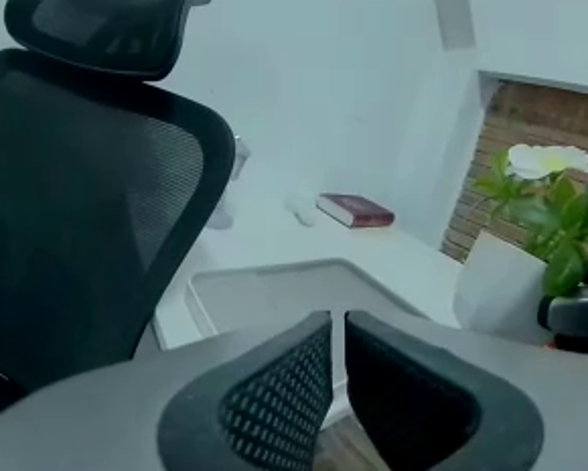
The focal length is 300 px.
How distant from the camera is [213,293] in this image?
1.297 feet

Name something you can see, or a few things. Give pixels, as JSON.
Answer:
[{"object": "flower", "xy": [556, 220]}]

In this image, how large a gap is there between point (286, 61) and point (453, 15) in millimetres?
669

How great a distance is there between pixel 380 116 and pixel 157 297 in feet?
2.811

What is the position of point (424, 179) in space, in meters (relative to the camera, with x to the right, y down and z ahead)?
(0.479, -0.193, 1.044)

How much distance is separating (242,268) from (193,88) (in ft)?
1.403

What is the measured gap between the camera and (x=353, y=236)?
0.804m

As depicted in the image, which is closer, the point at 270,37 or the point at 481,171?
the point at 270,37

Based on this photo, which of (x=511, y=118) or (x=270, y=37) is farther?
(x=511, y=118)

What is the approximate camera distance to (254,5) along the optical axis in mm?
576

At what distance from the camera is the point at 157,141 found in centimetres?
35.3

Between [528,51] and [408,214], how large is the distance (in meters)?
0.734

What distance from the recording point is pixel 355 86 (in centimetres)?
82.4

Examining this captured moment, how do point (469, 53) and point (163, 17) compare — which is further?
point (469, 53)

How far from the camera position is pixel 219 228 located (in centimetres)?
62.7

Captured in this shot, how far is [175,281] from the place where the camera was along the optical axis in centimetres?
41.1

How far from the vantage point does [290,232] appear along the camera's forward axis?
2.361 feet

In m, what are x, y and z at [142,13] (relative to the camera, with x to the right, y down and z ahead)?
(-0.189, -0.251, 0.286)
